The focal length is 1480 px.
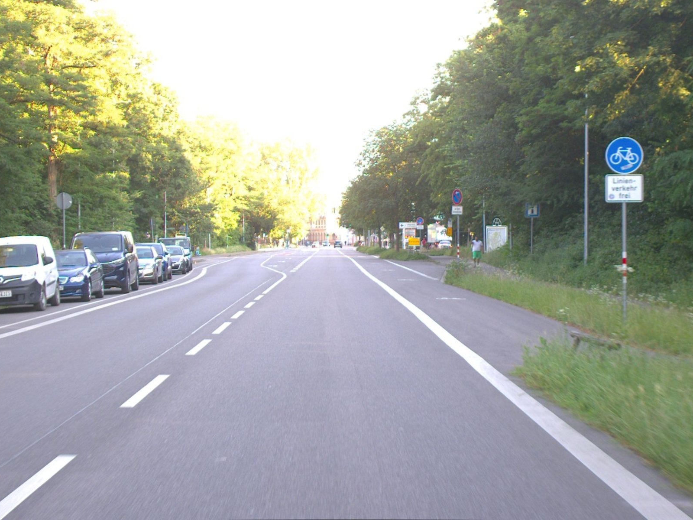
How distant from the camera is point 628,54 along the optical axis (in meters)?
39.6

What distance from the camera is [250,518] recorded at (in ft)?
25.5

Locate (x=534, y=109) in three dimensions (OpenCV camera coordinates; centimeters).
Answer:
(825, -654, 6515)

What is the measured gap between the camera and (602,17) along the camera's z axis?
41426mm

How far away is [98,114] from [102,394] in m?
66.7

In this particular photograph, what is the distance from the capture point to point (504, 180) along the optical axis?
69.9 m

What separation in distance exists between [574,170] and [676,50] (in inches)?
854

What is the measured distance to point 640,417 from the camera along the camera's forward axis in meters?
10.6

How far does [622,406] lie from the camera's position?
38.4ft

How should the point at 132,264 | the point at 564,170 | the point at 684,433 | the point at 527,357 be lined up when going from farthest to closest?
the point at 564,170 → the point at 132,264 → the point at 527,357 → the point at 684,433

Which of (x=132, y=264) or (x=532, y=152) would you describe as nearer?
(x=132, y=264)

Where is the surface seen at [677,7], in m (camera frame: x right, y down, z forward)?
(9.67, -7.34, 43.40)

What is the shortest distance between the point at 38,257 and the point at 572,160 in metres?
30.5

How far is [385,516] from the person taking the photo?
7.88 meters

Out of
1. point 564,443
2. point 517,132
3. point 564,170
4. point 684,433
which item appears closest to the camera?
point 684,433

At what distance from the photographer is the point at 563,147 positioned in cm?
6198

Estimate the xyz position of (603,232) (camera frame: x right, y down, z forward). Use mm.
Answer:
(9283, -1007, 53718)

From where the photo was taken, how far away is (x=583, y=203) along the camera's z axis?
206 feet

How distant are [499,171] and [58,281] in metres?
44.7

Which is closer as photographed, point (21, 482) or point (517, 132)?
point (21, 482)

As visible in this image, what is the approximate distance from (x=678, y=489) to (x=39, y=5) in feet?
178

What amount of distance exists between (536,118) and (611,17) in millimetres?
19512

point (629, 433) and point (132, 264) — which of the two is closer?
point (629, 433)
